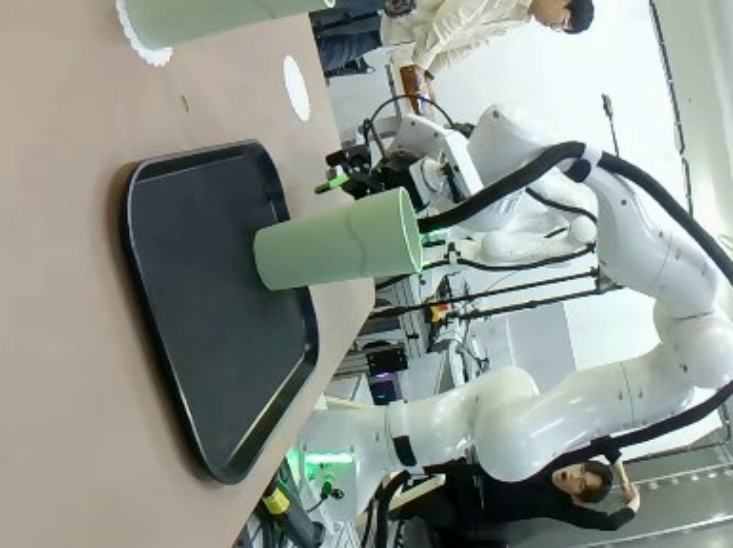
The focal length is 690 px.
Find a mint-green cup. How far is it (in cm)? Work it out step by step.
Location: (368, 236)
Opposite edges: (329, 210), (343, 279)
Apparent size = √((343 − 329)² + (279 − 210)²) = 70 px
Physical size ≈ 6.9 cm
Depth = focal length × physical size / apparent size = 690 × 6.9 / 70 = 68.0 cm
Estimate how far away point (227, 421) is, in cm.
56.5
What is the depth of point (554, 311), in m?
2.714
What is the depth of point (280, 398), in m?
0.681
